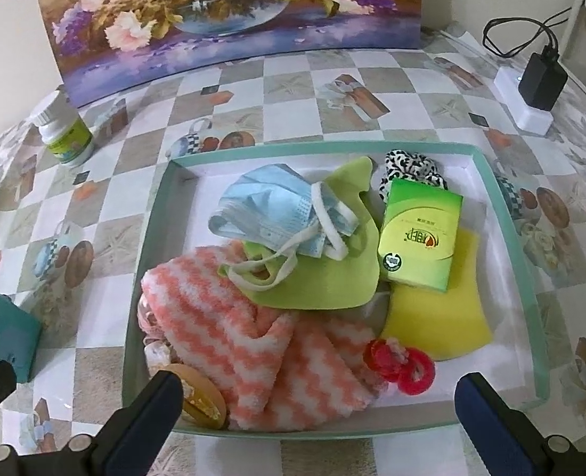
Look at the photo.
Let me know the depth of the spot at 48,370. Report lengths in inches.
approximately 9.0 in
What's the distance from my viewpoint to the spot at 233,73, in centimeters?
approximately 42.3 cm
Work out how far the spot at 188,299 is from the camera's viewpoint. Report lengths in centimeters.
approximately 20.8 cm
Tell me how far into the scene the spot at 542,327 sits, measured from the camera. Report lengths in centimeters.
approximately 17.6 cm
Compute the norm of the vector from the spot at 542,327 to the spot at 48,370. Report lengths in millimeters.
approximately 421 mm
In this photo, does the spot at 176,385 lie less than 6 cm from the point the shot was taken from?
no
